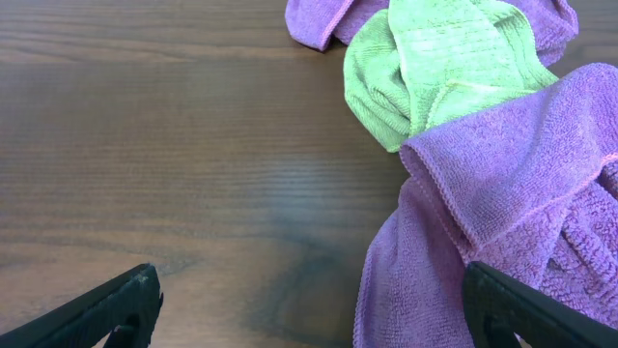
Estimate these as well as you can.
- Quick sanity check: is the cloth seen at column 440, row 61 closer than 0.4 meters to the end effector tips?
= yep
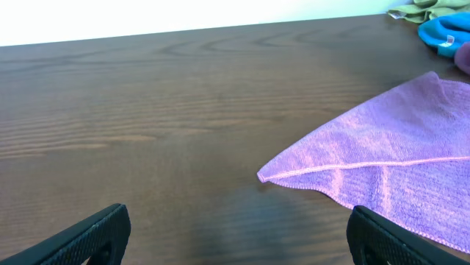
- Quick sanity check: is the cloth seen at column 384, row 158 closer than 0.1 meters to the end effector tips?
= nope
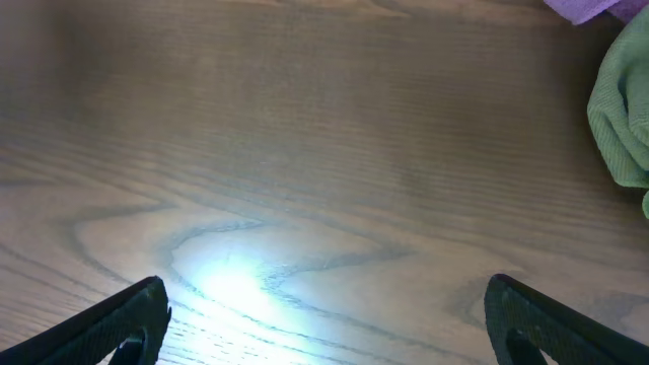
- Quick sanity check: is the cloth seen at column 619, row 104 closer than 0.39 meters to the end effector tips?
= yep
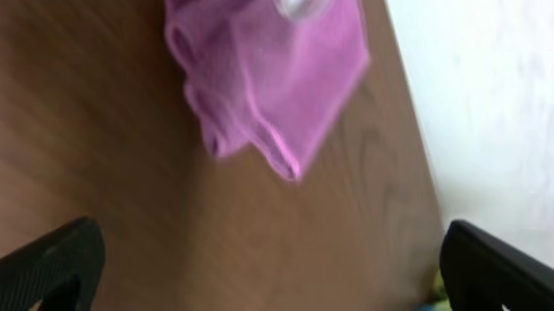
- Quick sanity check: is the cloth seen at column 264, row 32 closer than 0.1 meters to the end effector tips?
= nope
